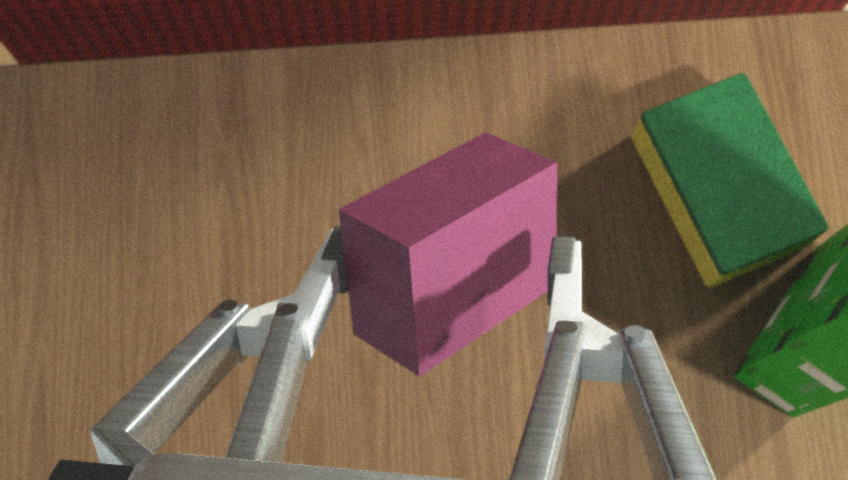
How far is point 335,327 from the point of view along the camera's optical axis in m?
0.619

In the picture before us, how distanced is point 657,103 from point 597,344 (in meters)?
0.433

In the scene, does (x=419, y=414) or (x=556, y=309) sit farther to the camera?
(x=419, y=414)

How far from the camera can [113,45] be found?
1.029 meters

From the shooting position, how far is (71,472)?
8.43 inches

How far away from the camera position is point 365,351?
615 mm

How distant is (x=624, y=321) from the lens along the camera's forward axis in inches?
24.42

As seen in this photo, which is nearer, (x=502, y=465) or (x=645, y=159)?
(x=502, y=465)

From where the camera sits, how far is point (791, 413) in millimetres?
601

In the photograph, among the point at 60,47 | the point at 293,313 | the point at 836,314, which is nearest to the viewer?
the point at 293,313

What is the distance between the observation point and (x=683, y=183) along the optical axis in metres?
0.606

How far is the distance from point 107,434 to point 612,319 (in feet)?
1.400

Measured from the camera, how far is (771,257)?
0.608m

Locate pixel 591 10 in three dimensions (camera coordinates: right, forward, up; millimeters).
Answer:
(157, 1032, 215)

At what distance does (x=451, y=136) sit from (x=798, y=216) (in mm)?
200

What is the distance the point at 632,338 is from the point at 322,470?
8.4cm

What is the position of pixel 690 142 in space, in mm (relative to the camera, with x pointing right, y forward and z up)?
(148, 612, 54)
